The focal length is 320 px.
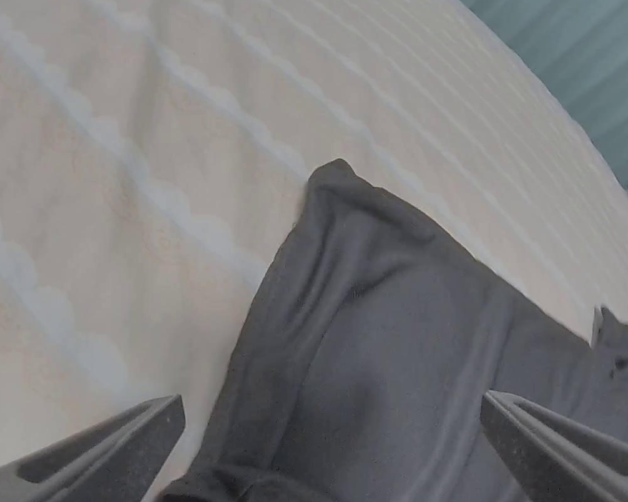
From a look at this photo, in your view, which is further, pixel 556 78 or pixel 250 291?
pixel 556 78

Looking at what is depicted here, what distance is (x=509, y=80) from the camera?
0.599 meters

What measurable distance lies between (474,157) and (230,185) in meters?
0.280

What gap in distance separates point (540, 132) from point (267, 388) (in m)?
0.694

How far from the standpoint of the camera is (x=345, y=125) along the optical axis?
0.799 feet

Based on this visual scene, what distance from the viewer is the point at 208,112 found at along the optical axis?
0.189 metres

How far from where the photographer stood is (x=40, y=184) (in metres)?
0.128

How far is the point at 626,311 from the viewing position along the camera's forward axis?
423 millimetres

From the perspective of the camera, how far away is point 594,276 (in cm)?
38.8

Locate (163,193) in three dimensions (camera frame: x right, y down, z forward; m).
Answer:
(-0.077, -0.029, 0.157)

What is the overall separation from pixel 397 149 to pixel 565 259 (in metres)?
0.288

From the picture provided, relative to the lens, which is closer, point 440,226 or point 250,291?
point 250,291

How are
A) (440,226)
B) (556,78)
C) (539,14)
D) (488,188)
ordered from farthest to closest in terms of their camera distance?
(556,78)
(539,14)
(488,188)
(440,226)

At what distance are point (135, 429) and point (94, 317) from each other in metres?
0.071

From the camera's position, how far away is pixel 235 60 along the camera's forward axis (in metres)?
0.220

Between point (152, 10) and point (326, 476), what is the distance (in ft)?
1.078

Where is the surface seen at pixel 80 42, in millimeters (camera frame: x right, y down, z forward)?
(-157, -137, 165)

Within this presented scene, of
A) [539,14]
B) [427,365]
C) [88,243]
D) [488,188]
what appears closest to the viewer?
[88,243]

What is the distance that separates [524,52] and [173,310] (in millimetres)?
1545

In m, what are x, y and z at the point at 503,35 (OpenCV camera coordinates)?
(0.764, -0.879, 1.038)

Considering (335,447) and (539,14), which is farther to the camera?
(539,14)

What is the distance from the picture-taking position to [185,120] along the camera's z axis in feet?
0.588

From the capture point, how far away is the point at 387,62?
331 mm
